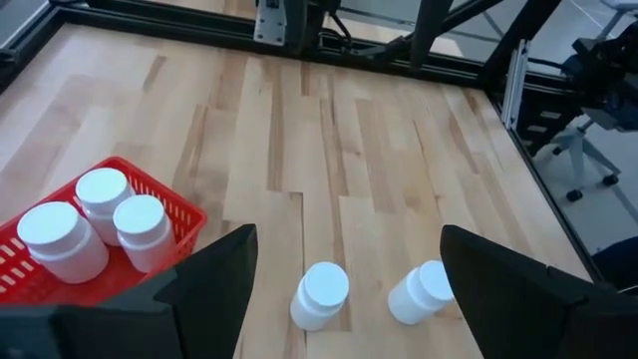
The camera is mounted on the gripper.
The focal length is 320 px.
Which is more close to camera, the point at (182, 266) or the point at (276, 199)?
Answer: the point at (182, 266)
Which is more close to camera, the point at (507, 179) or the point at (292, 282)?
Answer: the point at (292, 282)
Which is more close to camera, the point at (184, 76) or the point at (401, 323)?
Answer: the point at (401, 323)
